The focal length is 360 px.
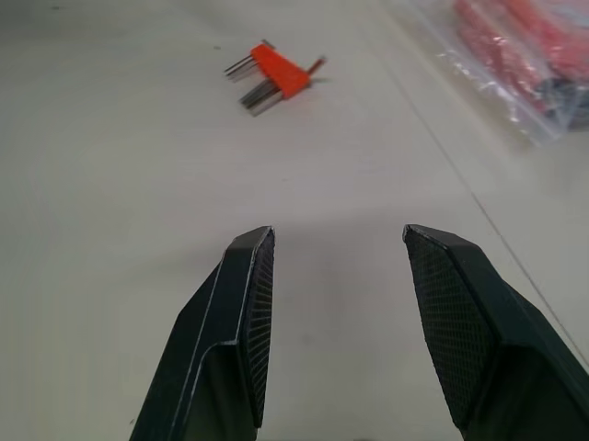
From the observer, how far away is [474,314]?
63 mm

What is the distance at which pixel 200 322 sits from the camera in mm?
63

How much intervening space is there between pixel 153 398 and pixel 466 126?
35.6cm

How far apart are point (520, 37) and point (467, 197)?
19.5 cm

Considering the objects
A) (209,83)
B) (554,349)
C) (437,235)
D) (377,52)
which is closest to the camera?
(554,349)

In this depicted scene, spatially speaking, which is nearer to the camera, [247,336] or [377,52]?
[247,336]

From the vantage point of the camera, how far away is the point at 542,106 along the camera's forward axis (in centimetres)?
36.6

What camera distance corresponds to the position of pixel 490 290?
6.4cm

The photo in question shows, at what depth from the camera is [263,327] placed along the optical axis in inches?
2.95

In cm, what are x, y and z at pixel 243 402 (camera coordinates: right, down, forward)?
(-0.9, 3.4, 6.6)

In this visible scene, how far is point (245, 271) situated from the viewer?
71 millimetres

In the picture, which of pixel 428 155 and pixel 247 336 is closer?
pixel 247 336

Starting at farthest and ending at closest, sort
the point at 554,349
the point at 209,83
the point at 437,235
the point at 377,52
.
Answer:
the point at 377,52 > the point at 209,83 > the point at 437,235 > the point at 554,349

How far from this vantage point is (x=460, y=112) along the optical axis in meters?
0.35

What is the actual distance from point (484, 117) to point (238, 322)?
1.205ft

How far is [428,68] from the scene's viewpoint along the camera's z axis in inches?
14.83

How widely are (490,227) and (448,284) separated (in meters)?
0.23

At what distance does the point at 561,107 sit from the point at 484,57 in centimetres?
9.7

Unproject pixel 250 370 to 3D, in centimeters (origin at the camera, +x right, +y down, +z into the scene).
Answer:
(-0.7, 2.7, 6.3)

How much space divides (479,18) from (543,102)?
4.36 inches

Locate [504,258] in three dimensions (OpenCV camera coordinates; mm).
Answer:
(152, 28, 257)

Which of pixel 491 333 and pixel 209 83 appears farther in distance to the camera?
pixel 209 83

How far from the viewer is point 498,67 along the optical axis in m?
0.35
